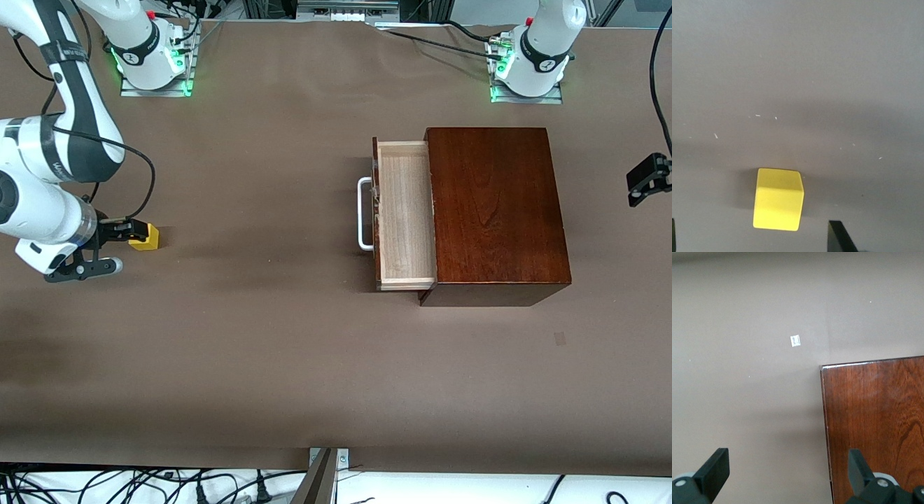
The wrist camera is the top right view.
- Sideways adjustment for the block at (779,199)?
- Right: 2.1 centimeters
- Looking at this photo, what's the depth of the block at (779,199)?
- 26.8 centimeters
